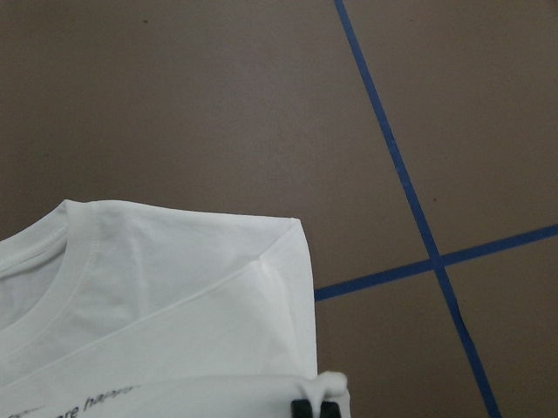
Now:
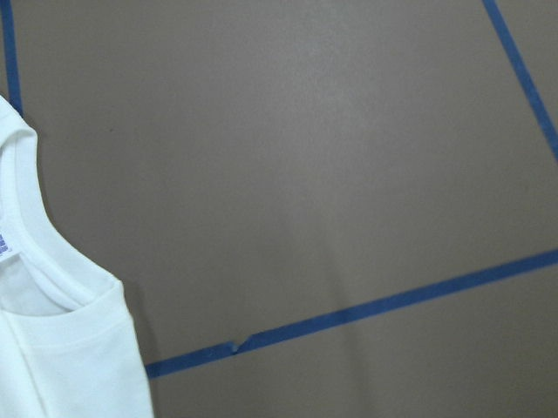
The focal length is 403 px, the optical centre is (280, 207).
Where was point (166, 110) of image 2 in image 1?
[98, 141]
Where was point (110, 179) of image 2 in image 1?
[43, 197]
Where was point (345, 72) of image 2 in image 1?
[250, 121]
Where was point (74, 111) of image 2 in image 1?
[16, 137]
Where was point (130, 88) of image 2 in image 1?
[68, 121]
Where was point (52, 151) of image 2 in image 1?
out of view
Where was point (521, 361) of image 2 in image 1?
[371, 353]
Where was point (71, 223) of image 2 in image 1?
[4, 233]
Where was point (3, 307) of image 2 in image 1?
out of view
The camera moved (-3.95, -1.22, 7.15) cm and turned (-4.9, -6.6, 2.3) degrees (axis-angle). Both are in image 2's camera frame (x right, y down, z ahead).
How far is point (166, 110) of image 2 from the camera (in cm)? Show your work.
In image 1: (98, 141)
Lens distortion: small
With the camera's turn undone = (98, 141) rotated by (4.9, 6.6, -2.3) degrees = (146, 115)
Parallax in x = 146 - 166 = -20 px
Pixels from centre = 146 - 280 = -134 px
Depth = (focal length · move right - pixels from centre · move ahead) / parallax = (403 · (-3.95) - (-134) · 7.15) / (-20) = (-1591.85 - (-958.1)) / (-20) = -633.75 / (-20) = 31.7 cm
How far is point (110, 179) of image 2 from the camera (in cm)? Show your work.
In image 1: (43, 197)
Lens distortion: small
With the camera's turn undone = (43, 197) rotated by (4.9, 6.6, -2.3) degrees = (100, 172)
Parallax in x = 100 - 110 = -10 px
Pixels from centre = 100 - 280 = -180 px
Depth = (focal length · move right - pixels from centre · move ahead) / parallax = (403 · (-3.95) - (-180) · 7.15) / (-10) = (-1591.85 - (-1287)) / (-10) = -304.85 / (-10) = 30.5 cm
